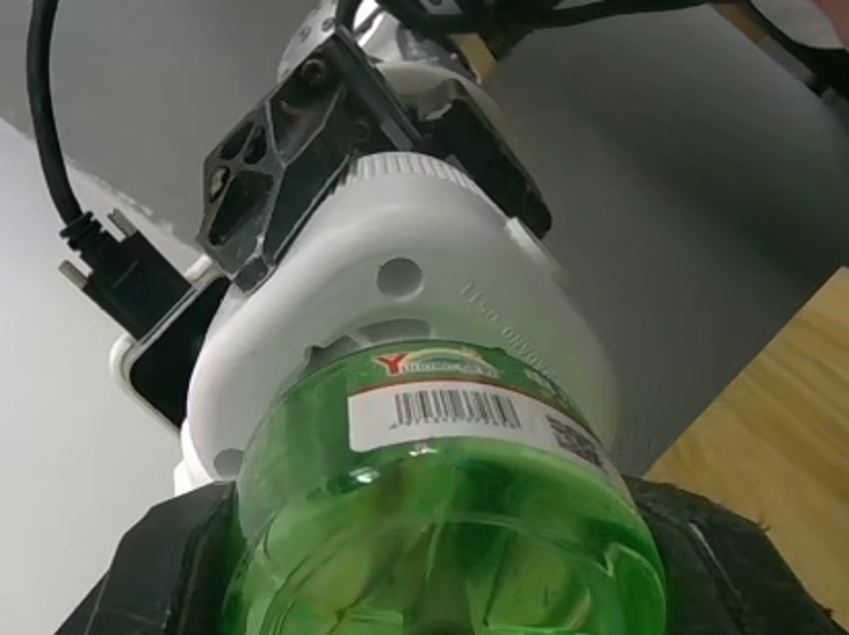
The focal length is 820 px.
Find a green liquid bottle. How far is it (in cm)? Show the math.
Location: (443, 617)
Edge pixels: (239, 565), (658, 565)
Apparent span = 658 − 239 = 419 px
True span ≈ 3.8 cm
Depth = focal length × true span / apparent span = 820 × 3.8 / 419 = 7.4 cm
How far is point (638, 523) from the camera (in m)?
0.07
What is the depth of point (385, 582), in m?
0.07
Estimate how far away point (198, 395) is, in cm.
11.5
